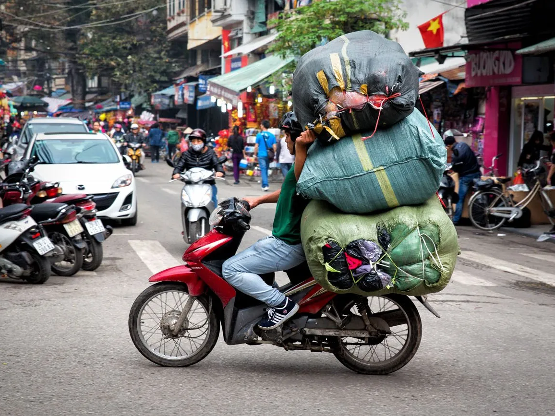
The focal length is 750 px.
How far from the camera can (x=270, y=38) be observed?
29218 millimetres

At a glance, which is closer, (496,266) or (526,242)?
(496,266)

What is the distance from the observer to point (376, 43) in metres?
4.56

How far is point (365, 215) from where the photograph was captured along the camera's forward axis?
459 cm

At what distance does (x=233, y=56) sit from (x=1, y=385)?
32.8 meters

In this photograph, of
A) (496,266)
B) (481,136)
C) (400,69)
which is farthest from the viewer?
(481,136)

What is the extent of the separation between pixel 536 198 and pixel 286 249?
10.4 metres

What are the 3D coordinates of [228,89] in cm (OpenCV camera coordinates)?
(-162, -392, 2476)

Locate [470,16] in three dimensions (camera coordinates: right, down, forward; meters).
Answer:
(4.41, -4.38, 17.23)

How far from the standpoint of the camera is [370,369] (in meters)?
4.89

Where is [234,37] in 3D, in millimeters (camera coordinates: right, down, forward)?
(-2086, -8203, 36118)

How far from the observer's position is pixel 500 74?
1720 cm

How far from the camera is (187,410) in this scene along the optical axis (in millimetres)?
4151

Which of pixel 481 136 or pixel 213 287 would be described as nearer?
pixel 213 287

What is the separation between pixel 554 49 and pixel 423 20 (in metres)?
10.1

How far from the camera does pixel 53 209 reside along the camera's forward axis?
8234 millimetres

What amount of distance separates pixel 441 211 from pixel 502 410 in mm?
1207

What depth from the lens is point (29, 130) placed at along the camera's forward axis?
19.6 meters

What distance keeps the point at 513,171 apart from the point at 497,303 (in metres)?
11.5

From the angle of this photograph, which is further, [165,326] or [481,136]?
[481,136]

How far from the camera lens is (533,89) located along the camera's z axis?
16987 millimetres

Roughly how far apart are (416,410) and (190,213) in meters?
6.39

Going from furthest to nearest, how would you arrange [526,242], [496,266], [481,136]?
[481,136]
[526,242]
[496,266]
